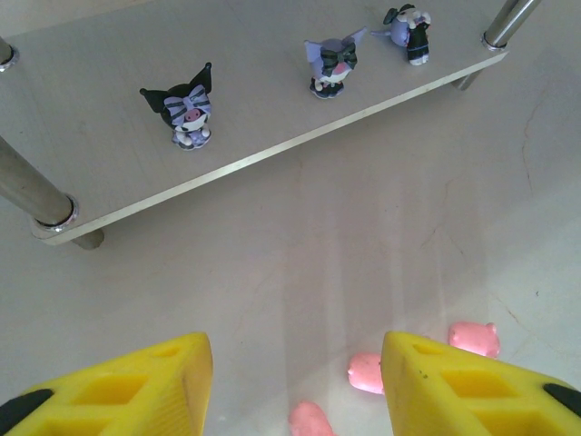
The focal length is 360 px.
Q1. If this photo were printed on thin paper and viewed from the printed side, on which side would the dark purple toy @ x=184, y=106 be: right or left?
A1. left

Q2. To drop the dark purple toy out of the shot soonest, which way should the camera pan, left or right?
A2. right

